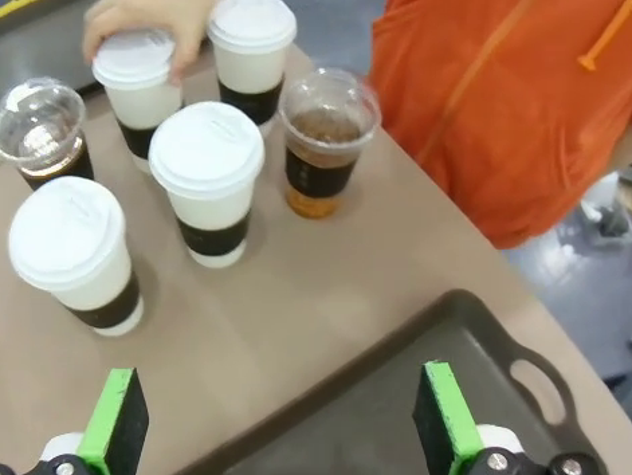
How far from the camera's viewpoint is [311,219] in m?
0.538

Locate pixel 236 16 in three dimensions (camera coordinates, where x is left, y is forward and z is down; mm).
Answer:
(78, 452, -223)

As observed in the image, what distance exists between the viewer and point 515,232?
0.701 metres

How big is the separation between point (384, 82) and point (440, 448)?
64.6cm

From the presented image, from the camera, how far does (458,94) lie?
56.7cm

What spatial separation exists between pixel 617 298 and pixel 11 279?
1.945 m

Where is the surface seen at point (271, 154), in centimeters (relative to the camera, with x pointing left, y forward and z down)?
(5.3, 57.7, -9.9)

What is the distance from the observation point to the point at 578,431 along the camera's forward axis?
0.426 metres

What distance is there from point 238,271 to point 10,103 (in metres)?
0.280

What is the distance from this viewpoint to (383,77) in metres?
0.690

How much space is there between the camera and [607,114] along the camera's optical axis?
1.586ft

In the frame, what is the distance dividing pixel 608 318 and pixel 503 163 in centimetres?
140.1

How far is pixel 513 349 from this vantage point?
0.464 m

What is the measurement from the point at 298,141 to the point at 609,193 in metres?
1.813

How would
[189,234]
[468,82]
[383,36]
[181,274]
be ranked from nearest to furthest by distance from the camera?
[189,234] < [181,274] < [468,82] < [383,36]

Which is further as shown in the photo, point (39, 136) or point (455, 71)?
point (455, 71)

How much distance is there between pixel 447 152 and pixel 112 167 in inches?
17.04

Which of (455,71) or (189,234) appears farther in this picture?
(455,71)

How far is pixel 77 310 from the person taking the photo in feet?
1.198

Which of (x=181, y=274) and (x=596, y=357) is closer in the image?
(x=181, y=274)

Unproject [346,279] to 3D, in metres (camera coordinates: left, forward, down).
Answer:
(-0.032, 0.507, 0.044)

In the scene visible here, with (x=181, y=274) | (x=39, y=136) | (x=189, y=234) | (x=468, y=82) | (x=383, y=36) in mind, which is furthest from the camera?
(x=383, y=36)

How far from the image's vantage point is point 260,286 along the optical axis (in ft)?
1.612
